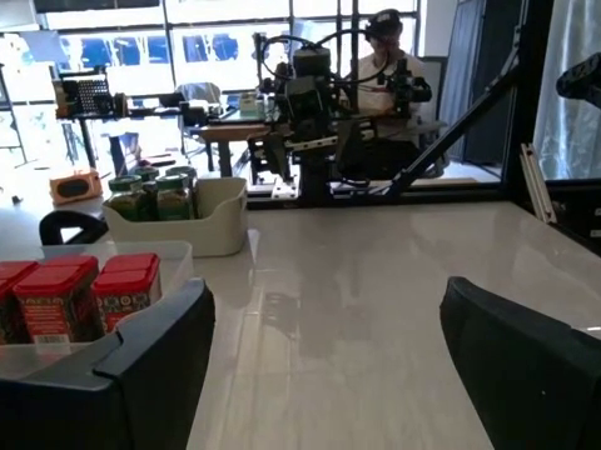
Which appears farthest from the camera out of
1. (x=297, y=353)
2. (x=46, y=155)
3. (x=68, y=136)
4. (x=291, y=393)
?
(x=46, y=155)

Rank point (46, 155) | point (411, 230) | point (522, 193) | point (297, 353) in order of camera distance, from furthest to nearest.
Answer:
point (46, 155) > point (522, 193) > point (411, 230) > point (297, 353)

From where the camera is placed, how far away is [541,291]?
0.374 m

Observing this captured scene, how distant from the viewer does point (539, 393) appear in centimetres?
7.1

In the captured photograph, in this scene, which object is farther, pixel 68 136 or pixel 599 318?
pixel 68 136

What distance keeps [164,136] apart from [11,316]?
2431 mm

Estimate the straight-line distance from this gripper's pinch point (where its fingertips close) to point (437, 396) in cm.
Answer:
20.2

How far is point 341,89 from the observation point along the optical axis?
0.556m

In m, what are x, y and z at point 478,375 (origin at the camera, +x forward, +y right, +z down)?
(0.088, 0.039, 0.033)

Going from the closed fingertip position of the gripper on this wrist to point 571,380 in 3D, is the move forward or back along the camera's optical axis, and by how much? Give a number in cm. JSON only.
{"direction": "back", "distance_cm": 4.6}

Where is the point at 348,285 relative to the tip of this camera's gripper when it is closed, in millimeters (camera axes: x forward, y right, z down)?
(285, 39, 39)

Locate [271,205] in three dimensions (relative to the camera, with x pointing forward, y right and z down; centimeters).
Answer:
(58.6, -4.3, -2.8)

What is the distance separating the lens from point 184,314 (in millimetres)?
82

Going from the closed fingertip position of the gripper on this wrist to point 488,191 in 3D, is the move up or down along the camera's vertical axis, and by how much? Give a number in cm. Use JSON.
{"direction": "up", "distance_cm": 7.1}

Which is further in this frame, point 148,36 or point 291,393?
point 148,36

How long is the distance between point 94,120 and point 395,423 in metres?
2.553

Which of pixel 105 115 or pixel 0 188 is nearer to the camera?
pixel 105 115

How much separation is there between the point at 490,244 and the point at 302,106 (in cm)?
29.2

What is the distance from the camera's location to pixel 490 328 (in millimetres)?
83

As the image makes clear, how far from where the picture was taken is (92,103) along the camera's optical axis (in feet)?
7.332

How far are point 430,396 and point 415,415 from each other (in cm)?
2.1

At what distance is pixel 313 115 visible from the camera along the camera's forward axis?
1.814 feet

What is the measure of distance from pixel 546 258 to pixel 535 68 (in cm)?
33.6

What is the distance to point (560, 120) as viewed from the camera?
8.133ft

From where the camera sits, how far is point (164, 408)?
0.073 meters

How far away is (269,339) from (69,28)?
353.5cm

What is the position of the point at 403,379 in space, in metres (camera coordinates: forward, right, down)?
(0.283, 0.072, 0.108)
